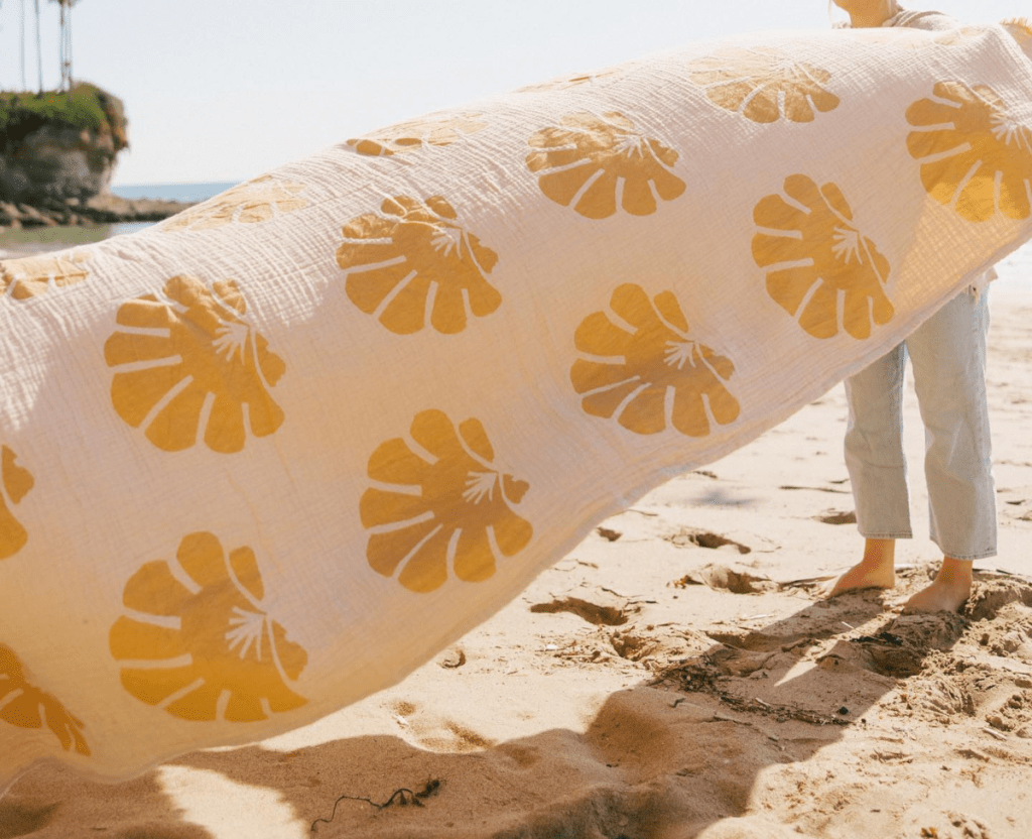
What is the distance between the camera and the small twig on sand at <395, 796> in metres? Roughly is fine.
2.4 m

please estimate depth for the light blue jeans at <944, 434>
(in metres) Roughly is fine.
3.0 m

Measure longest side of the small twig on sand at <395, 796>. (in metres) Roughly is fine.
0.2 m

